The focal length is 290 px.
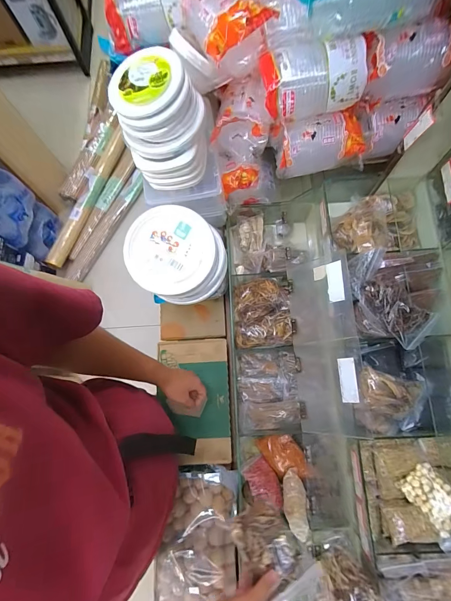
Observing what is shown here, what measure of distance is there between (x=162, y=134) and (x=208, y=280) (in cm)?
32.0

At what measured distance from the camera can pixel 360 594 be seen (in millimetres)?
517

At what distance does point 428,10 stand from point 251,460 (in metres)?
0.960

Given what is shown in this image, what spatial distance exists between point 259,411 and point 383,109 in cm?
73.1

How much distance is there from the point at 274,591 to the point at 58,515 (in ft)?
1.250

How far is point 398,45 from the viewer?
552 millimetres

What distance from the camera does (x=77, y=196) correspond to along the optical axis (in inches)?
66.25

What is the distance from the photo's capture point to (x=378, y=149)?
2.278 ft

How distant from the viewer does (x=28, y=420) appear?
238 mm

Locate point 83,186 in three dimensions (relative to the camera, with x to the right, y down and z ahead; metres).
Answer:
(-0.805, -0.641, 1.701)

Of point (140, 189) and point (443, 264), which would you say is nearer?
point (443, 264)

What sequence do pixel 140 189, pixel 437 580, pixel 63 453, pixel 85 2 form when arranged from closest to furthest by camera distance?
pixel 63 453 < pixel 437 580 < pixel 140 189 < pixel 85 2

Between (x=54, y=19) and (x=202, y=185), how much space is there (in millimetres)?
2130

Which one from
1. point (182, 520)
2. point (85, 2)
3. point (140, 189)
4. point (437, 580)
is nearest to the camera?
point (437, 580)

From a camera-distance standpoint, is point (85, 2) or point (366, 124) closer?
point (366, 124)

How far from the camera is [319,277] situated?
0.709 m

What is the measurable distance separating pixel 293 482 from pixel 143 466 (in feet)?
1.356

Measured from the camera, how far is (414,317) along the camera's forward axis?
608 millimetres

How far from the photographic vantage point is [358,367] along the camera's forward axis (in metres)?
0.618

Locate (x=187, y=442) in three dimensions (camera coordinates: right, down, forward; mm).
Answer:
(-75, 286, 580)

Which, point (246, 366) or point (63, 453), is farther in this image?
point (246, 366)

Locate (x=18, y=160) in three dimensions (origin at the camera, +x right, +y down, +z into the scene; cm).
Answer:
(-96.0, -64.7, 140.1)

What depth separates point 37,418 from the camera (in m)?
0.249
